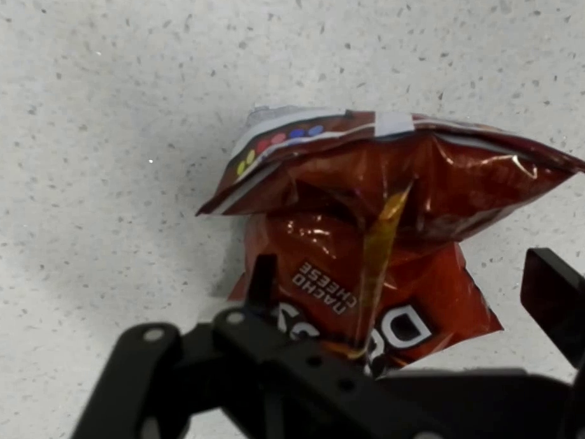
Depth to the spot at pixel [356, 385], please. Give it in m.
0.083 metres
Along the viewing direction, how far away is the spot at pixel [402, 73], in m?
0.188 metres
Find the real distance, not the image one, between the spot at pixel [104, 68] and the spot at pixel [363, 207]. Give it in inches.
4.9 inches
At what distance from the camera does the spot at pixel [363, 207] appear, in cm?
13.5 centimetres
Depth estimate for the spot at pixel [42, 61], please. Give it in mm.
188 millimetres
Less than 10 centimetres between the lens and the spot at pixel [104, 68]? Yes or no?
no
